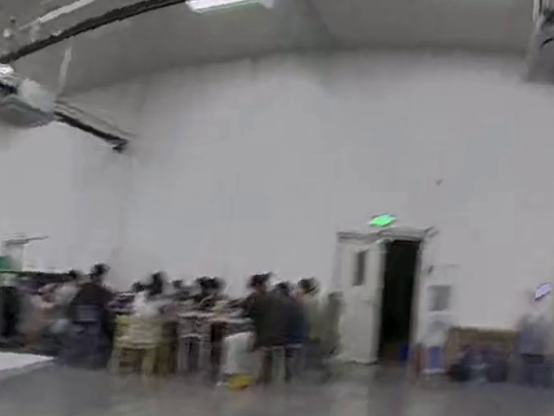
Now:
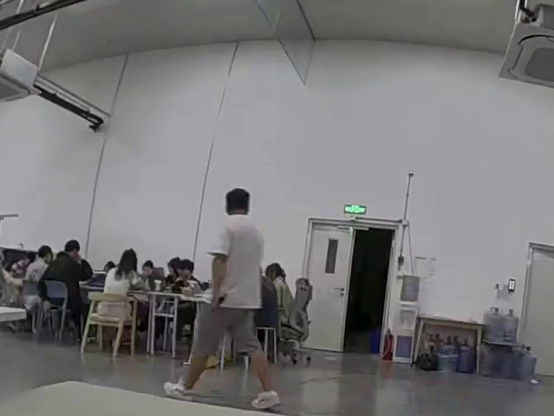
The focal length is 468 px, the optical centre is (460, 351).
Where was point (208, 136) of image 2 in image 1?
[231, 152]
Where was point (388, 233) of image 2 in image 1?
[415, 243]
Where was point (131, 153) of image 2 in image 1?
[155, 172]
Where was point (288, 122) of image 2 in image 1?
[310, 135]
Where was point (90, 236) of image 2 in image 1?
[117, 255]
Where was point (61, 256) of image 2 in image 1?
[88, 282]
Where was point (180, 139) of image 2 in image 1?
[203, 156]
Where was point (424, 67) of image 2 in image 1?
[444, 74]
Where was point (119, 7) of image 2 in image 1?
[134, 28]
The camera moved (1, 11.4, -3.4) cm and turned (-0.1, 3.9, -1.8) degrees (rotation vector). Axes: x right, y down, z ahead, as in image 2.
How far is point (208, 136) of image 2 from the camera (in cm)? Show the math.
Match in image 1: (231, 152)
Lens distortion: too large to triangulate
Estimated depth ≈ 670.6 cm
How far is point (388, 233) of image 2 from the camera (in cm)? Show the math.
Match in image 1: (415, 243)
Lens distortion: small
Corrected for the turn = (415, 243) rotated by (0.1, -3.9, 1.8) degrees = (386, 239)
Disparity in y = 239 − 233 = 6 px, too small to triangulate
Estimated depth ≈ 740.4 cm
